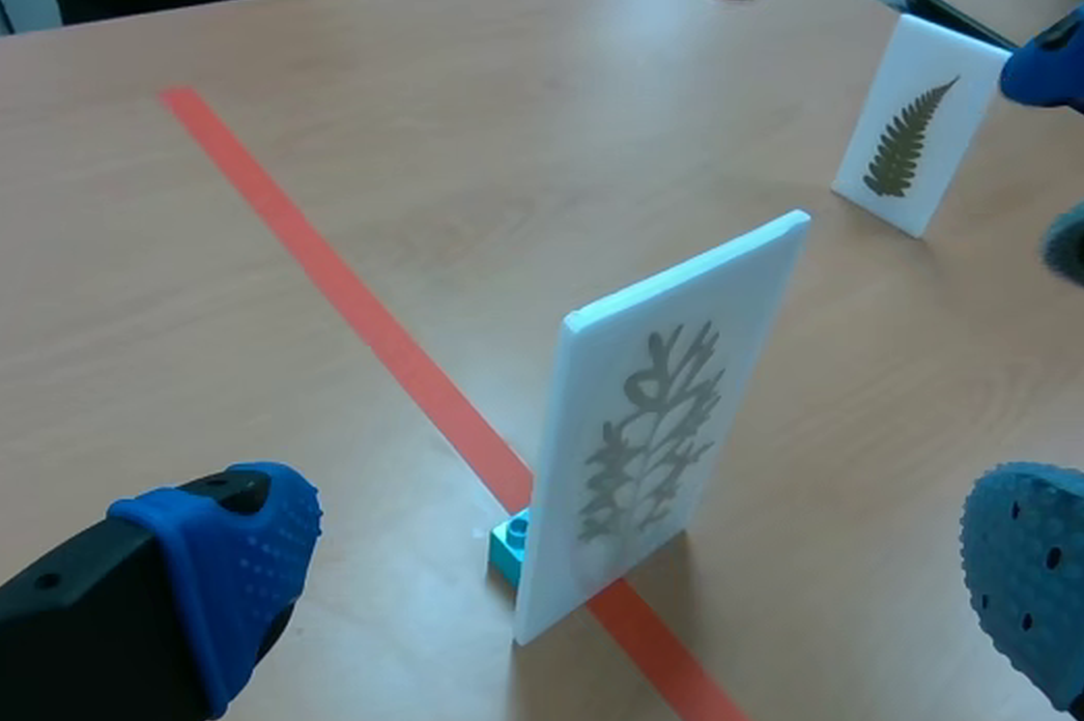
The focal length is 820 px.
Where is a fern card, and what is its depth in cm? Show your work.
Pixel: (935, 81)
Endpoints: (867, 103), (966, 146)
Size in the image = sqrt((966 - 867)^2 + (146 - 103)^2) = 108 px
Physical size ≈ 6.0 cm
Depth = focal length * physical size / size in the image = 820 * 6.0 / 108 = 45.6 cm
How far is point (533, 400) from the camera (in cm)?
35.5
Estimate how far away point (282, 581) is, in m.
0.101
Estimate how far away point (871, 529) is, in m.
0.339
